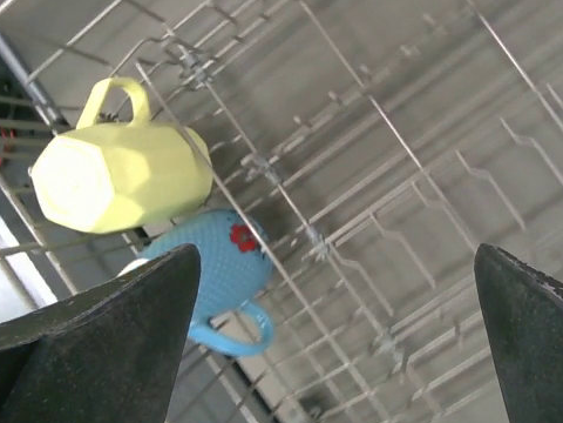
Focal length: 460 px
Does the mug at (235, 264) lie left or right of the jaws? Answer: That's left.
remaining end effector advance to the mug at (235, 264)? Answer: About 9.7 cm along the axis.
